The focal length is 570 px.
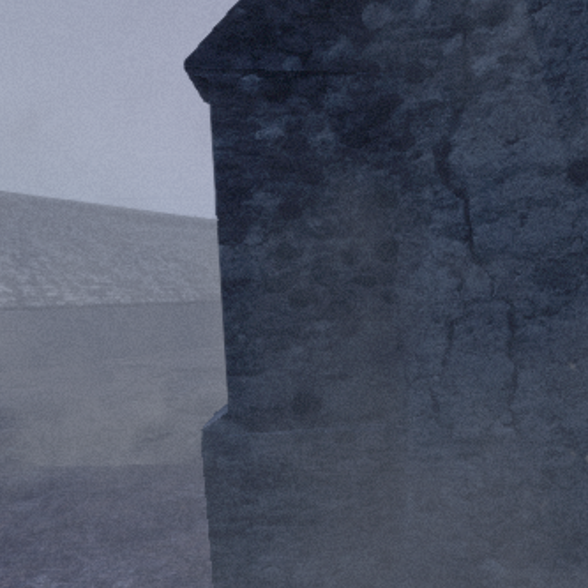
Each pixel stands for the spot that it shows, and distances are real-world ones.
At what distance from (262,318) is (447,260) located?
1.36 metres

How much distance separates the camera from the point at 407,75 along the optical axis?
13.2 feet

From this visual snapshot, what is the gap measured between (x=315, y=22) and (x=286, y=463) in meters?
3.07

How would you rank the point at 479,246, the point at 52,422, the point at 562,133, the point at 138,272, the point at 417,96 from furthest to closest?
the point at 138,272 → the point at 52,422 → the point at 417,96 → the point at 479,246 → the point at 562,133

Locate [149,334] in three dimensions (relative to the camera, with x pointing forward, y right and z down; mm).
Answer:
(33174, -8194, 2564)

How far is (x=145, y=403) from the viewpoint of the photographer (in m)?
17.5

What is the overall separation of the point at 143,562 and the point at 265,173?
517 centimetres

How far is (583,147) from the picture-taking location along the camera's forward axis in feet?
10.9

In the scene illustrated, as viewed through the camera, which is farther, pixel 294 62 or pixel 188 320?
pixel 188 320

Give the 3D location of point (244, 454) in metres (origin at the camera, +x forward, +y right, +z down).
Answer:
(4.11, -0.36, 1.21)

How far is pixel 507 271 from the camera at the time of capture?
3.58 meters

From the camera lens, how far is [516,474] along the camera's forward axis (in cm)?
350

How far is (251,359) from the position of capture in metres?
4.13

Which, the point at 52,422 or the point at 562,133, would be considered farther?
the point at 52,422

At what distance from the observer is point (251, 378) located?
412cm

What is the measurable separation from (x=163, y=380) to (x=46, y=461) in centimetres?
1081

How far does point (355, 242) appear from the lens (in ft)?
13.6

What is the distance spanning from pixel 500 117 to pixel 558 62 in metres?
0.41

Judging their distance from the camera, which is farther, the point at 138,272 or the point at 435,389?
the point at 138,272

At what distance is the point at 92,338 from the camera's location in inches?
1196

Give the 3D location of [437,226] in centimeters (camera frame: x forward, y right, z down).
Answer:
(388, 98, -43)

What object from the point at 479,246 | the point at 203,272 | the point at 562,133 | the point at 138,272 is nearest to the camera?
the point at 562,133

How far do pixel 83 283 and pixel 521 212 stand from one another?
30436mm
